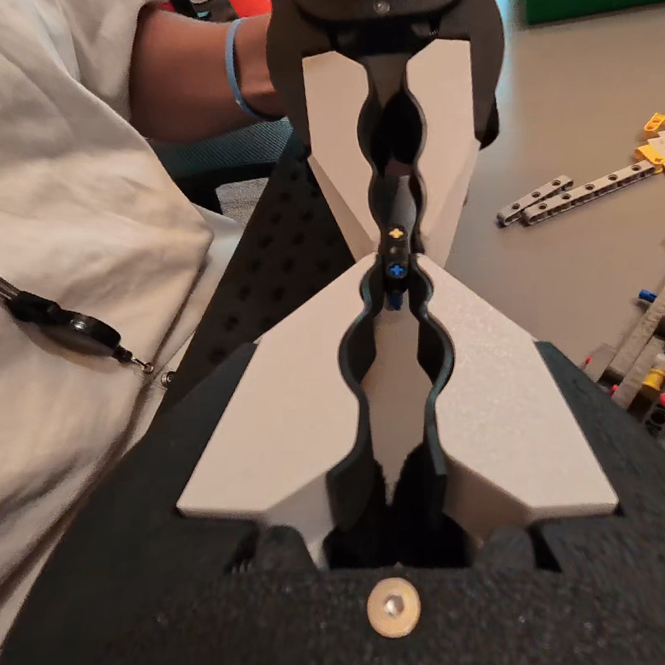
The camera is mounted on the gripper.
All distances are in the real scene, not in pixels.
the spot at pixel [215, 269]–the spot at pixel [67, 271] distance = 0.101 m
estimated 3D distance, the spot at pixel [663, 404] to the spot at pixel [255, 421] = 0.147 m
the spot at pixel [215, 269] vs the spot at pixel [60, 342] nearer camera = the spot at pixel [60, 342]
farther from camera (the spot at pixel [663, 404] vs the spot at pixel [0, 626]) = the spot at pixel [0, 626]
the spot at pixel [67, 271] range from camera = 0.245 m
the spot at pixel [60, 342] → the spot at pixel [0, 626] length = 0.136 m
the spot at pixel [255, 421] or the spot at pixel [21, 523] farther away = the spot at pixel [21, 523]
